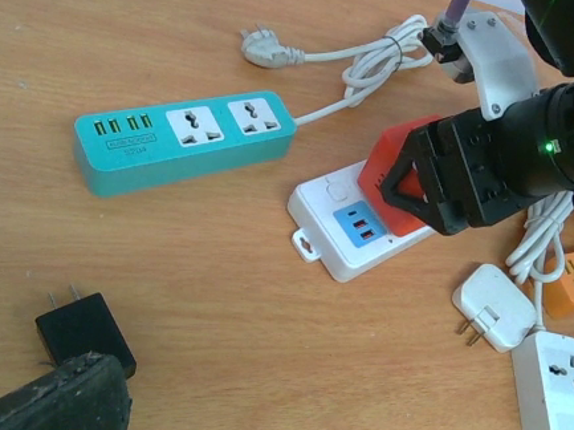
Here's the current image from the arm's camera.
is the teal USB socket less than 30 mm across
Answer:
no
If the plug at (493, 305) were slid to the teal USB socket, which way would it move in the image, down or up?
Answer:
up
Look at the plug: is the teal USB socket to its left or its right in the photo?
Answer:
left
